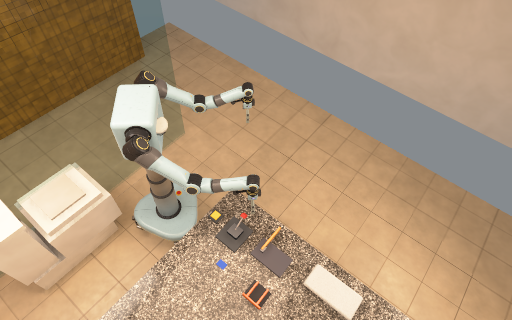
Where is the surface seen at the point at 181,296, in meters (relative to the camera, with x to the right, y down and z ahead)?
(-0.372, 0.682, 1.662)

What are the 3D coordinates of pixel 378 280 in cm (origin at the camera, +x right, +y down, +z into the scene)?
(96.2, 94.6, 261.1)

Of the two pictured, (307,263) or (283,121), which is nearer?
(307,263)

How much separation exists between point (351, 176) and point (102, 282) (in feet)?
7.573

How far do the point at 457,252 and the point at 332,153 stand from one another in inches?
53.63

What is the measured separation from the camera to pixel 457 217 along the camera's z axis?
2.978 m

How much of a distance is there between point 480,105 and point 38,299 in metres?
4.315

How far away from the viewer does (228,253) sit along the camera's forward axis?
180.3 centimetres

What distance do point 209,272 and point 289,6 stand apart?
3.556m

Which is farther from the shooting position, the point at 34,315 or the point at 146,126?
the point at 34,315

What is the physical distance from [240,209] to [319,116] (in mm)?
1998

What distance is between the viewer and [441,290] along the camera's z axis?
2589mm

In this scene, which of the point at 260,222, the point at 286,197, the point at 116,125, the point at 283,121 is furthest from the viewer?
the point at 283,121

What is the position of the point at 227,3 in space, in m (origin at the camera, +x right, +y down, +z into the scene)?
(-0.413, -2.266, 4.816)

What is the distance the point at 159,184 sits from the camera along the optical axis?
7.222ft

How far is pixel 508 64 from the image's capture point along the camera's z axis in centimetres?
303.9

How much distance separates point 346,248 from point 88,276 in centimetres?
203.8

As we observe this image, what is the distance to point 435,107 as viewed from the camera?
147.87 inches

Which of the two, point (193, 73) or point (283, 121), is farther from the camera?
point (193, 73)

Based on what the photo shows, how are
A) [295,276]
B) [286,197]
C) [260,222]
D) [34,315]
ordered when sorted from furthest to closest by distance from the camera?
[286,197], [34,315], [260,222], [295,276]

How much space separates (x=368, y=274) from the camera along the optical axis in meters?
2.635

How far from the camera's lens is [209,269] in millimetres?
1748

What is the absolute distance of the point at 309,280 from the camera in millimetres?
1715
